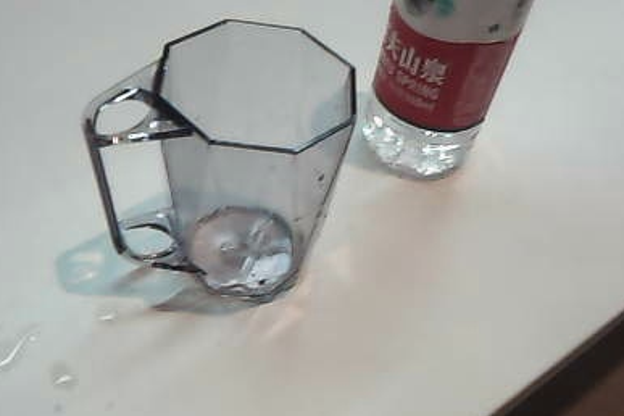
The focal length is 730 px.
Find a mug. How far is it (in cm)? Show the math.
Pixel: (249, 97)
Endpoints: (170, 268), (250, 21)
Span in pixels = √((250 − 170)² + (268 − 21)²) = 260 px
Real span ≈ 11.3 cm
Distance from the camera = focal length × real span ÷ span in pixels = 730 × 11.3 ÷ 260 = 31.7 cm
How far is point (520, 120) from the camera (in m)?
0.450
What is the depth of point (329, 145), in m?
0.273
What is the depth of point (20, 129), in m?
0.399
